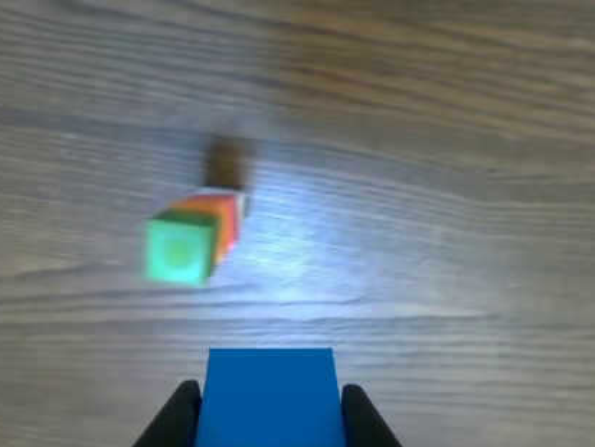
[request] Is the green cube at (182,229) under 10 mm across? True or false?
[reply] false
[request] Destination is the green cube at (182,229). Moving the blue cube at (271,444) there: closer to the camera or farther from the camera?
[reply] farther
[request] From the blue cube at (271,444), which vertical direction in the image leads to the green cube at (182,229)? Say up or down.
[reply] up
